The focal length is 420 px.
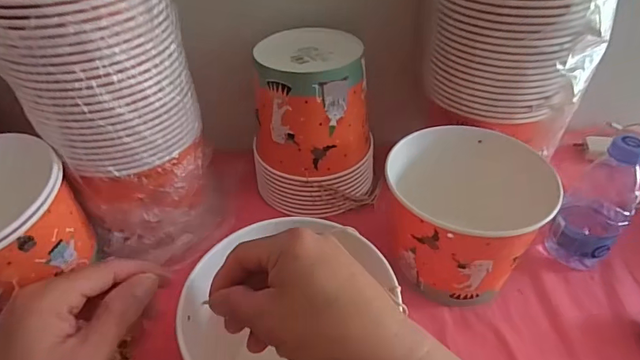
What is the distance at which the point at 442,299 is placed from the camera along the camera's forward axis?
45.8cm

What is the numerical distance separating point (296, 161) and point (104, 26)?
0.800 ft

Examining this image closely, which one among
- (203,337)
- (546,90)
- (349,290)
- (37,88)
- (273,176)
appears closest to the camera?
(349,290)

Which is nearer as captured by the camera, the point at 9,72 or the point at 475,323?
the point at 9,72

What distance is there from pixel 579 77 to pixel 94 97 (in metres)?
0.471

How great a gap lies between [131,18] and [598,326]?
52.6 centimetres

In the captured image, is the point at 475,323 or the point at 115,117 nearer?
the point at 115,117

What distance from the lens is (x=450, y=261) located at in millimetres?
402

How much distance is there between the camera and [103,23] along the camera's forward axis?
0.345m

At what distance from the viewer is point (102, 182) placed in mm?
430

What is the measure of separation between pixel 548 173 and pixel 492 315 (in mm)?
160

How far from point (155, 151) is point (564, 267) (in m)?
0.471

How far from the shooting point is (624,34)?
80.6cm

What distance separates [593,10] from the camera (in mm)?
401

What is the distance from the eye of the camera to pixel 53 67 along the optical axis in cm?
35.3

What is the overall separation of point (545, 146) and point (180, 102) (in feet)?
1.342

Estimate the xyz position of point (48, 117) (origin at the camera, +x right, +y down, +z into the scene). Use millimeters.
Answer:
(-246, -57, 384)

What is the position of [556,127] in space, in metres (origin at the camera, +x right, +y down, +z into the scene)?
(0.264, -0.059, 0.472)

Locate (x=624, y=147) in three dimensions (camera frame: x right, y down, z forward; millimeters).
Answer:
(293, -31, 408)

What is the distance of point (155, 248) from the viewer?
485 mm

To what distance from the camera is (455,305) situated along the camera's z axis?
0.455m

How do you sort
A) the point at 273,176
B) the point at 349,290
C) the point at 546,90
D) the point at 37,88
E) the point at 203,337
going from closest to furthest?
1. the point at 349,290
2. the point at 37,88
3. the point at 203,337
4. the point at 546,90
5. the point at 273,176

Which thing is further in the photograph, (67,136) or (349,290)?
(67,136)
